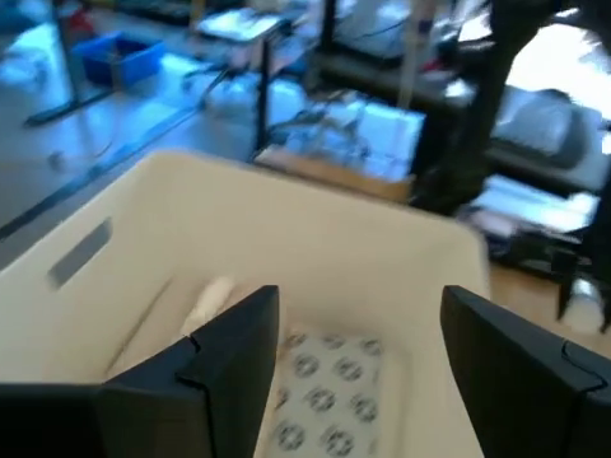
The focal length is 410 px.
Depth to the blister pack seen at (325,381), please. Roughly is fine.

19 in

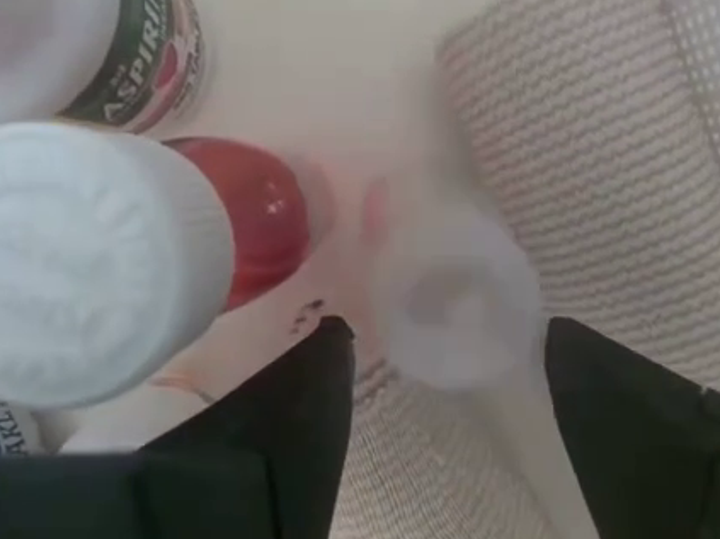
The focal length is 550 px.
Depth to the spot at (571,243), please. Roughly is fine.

5 in

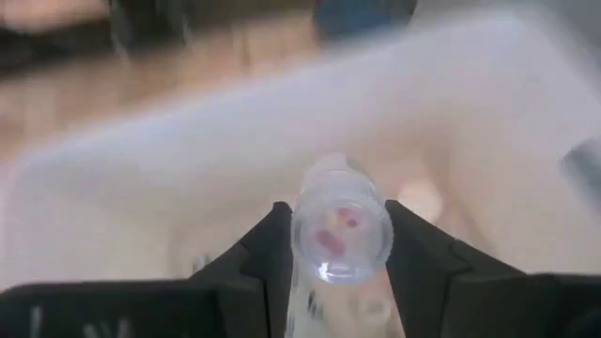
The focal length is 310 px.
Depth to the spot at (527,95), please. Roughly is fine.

10 in

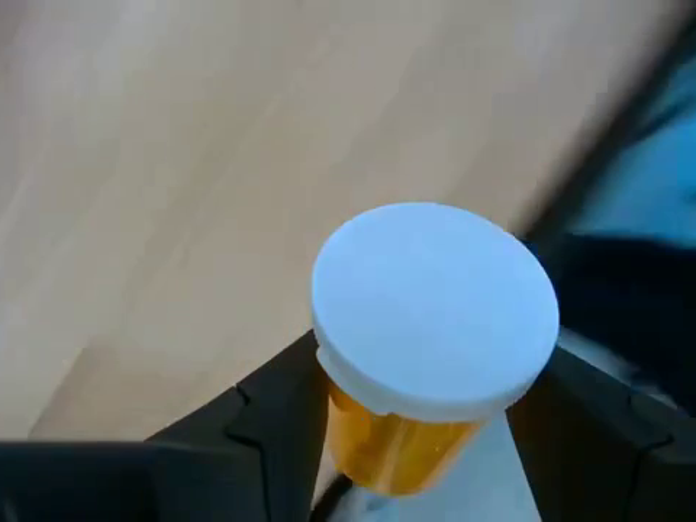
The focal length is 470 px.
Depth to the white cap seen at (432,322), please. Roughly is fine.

4 in

